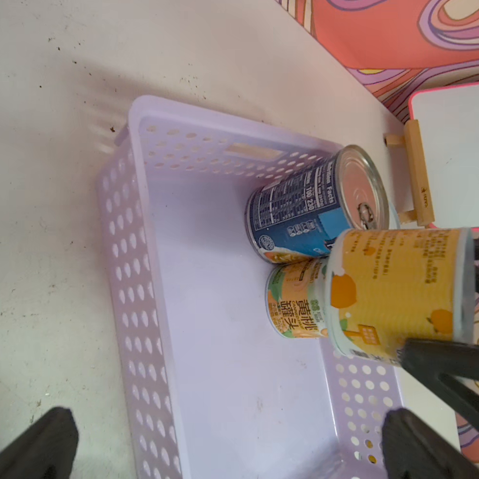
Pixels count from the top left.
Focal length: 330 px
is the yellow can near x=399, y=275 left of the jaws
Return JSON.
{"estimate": false}
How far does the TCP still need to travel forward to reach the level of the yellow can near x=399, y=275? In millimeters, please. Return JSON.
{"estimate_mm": 80}
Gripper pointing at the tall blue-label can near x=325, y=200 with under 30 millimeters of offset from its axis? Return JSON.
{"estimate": false}
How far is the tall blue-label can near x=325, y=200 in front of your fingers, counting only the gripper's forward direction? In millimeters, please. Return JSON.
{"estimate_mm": 191}
